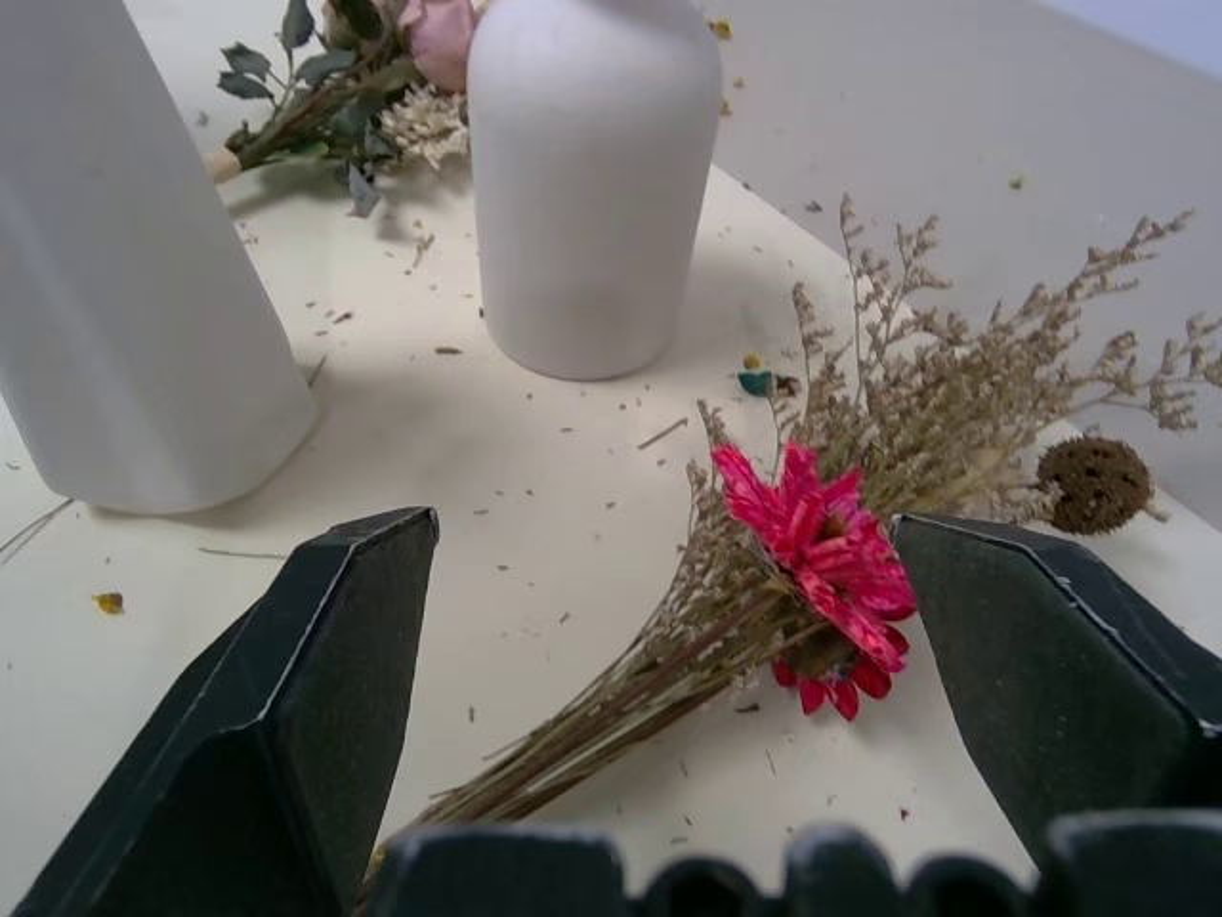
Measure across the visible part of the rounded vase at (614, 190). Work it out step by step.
Actual size ≈ 8.0 cm
Opposite edges: (474, 190), (703, 190)
Apparent size = 703 − 474 = 229 px
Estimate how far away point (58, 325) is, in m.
0.187
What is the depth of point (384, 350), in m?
0.297
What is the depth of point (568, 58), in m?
0.213
